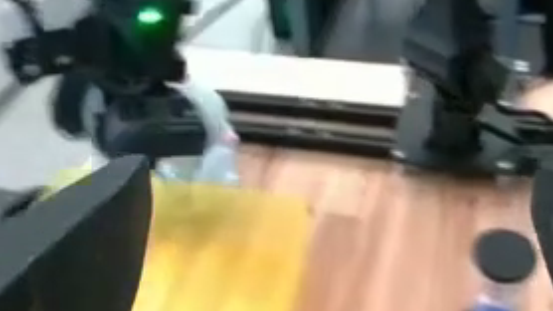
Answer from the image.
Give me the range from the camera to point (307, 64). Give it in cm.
86.8 cm
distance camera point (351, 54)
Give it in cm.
224.3 cm
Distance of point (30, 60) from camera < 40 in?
yes
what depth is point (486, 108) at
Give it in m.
0.700 m
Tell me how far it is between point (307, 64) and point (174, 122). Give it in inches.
20.6 in
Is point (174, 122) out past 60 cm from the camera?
no
